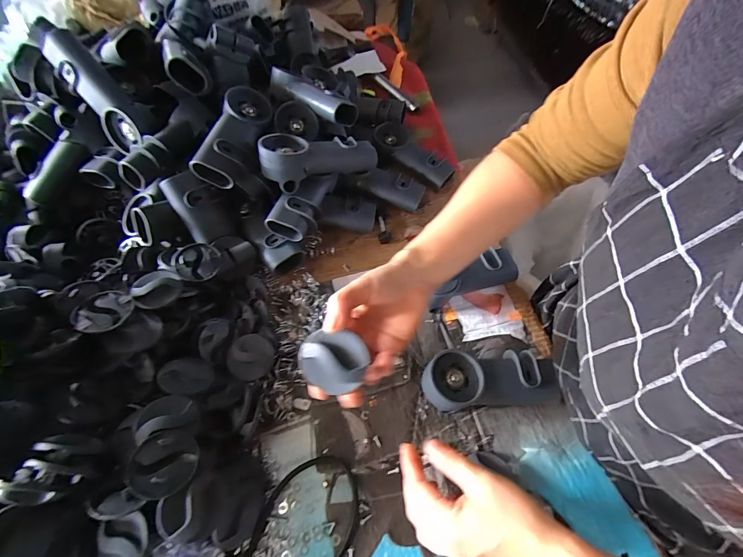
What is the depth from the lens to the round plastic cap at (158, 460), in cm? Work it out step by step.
Edge pixels: (127, 464), (198, 463)
Actual size parallel to the image plane ≈ 6.7 cm
Apparent size = √((198 − 127)² + (464 − 463)²) = 71 px
Focal length ≈ 340 px
Distance = focal length × actual size / apparent size = 340 × 6.7 / 71 = 32.1 cm
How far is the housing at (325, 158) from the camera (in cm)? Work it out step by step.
Edge pixels: (259, 163), (377, 163)
Actual size parallel to the image plane ≈ 17.0 cm
Apparent size = 377 − 259 = 118 px
Distance = focal length × actual size / apparent size = 340 × 17.0 / 118 = 49.0 cm
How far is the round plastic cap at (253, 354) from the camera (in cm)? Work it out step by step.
Edge pixels: (226, 357), (274, 357)
Actual size parallel to the image plane ≈ 6.1 cm
Apparent size = 274 − 226 = 48 px
Distance = focal length × actual size / apparent size = 340 × 6.1 / 48 = 43.2 cm
